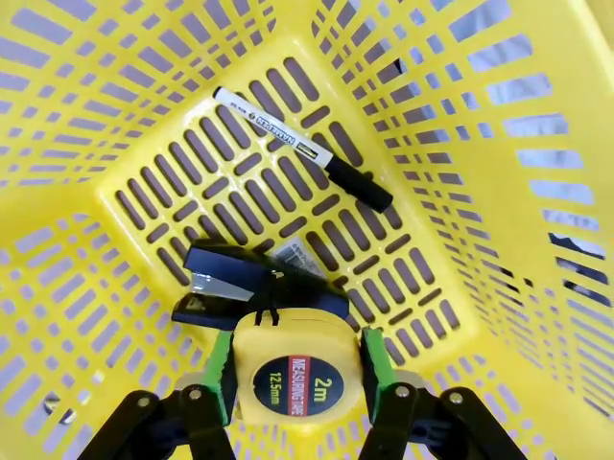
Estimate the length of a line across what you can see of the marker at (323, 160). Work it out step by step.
True size ~ 14.4 cm
Opposite edges: (219, 87), (388, 206)
Size in the image = sqrt((388 - 219)**2 + (206 - 87)**2) = 207 px
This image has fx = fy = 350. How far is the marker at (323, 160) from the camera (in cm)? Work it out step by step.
Depth = focal length * true size / size in the image = 350 * 14.4 / 207 = 24.3 cm
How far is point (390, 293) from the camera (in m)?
0.266
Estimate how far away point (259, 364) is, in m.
0.129
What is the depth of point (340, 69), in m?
0.199
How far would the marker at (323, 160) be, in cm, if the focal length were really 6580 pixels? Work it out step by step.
Depth = focal length * true size / size in the image = 6580 * 14.4 / 207 = 457.7 cm
